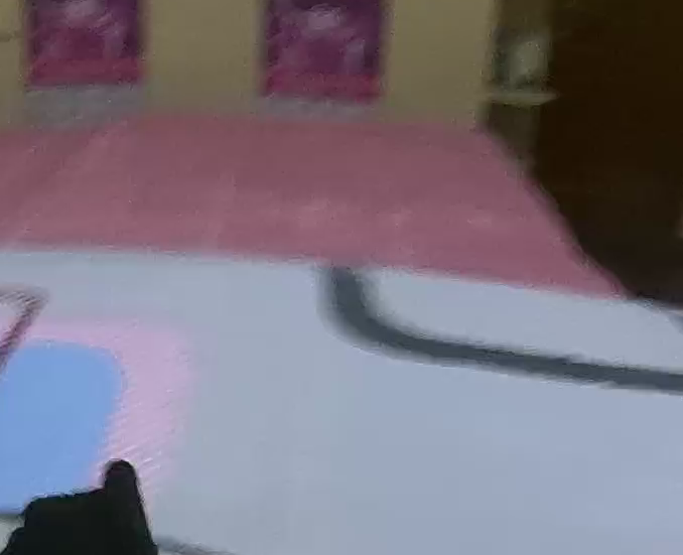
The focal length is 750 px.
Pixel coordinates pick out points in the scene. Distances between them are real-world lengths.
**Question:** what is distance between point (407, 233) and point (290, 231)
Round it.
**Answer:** 18 cm

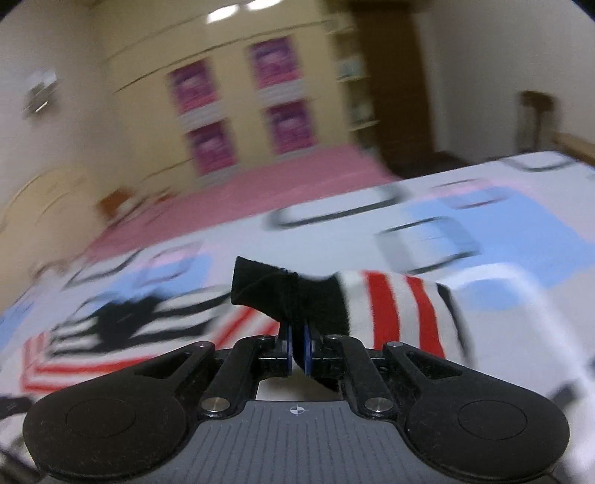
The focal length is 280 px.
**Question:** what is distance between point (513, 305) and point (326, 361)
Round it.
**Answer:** 25 cm

